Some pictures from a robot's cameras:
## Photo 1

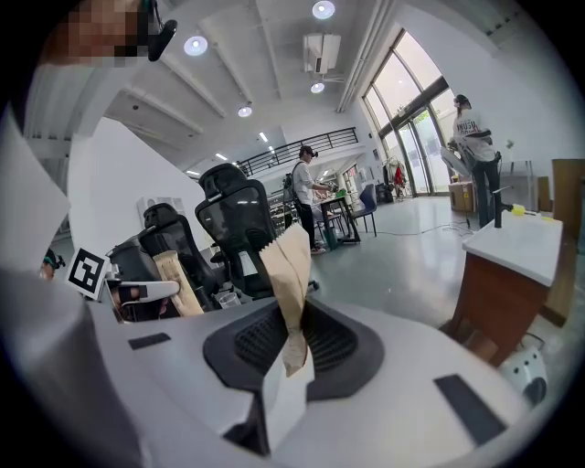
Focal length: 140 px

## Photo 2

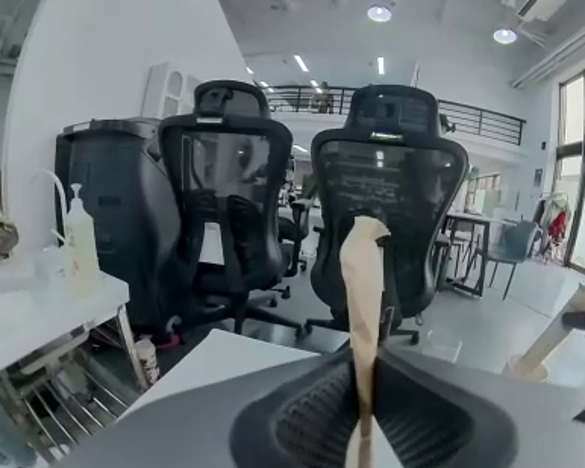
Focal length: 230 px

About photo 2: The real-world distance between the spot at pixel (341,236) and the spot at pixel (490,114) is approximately 6.3 m.
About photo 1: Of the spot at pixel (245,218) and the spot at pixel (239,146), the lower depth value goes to the spot at pixel (245,218).
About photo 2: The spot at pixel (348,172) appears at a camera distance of 0.7 m.
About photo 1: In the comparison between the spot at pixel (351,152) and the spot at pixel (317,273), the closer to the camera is the spot at pixel (317,273).
